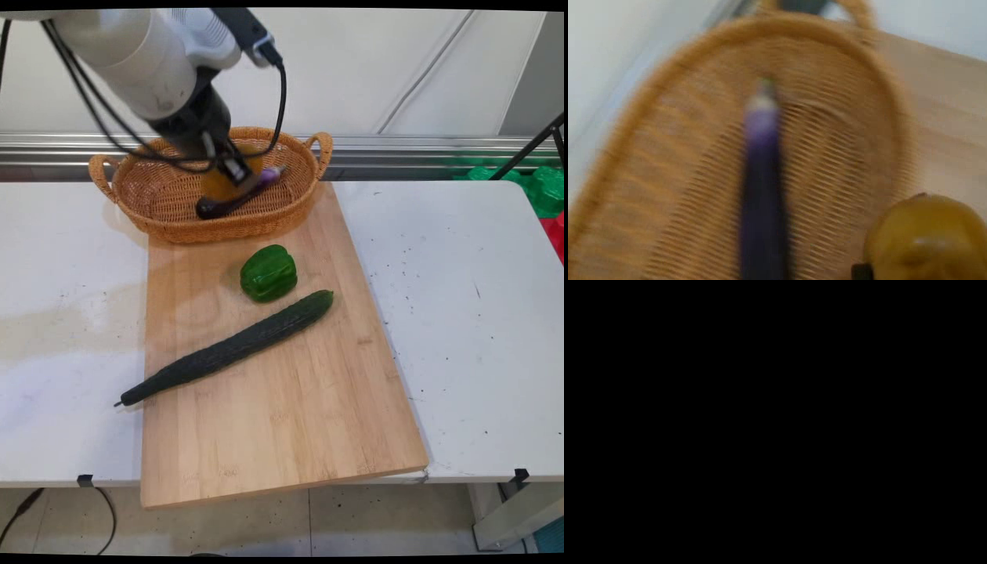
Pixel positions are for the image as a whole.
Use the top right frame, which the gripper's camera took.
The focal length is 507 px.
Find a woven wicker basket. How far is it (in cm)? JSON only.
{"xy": [678, 277], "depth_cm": 44.1}
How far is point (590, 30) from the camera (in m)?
0.554
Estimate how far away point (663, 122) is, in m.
0.441
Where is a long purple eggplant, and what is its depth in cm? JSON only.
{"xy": [762, 227], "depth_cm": 40.6}
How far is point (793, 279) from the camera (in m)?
0.400
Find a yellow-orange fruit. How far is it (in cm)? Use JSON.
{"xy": [935, 270], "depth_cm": 16.0}
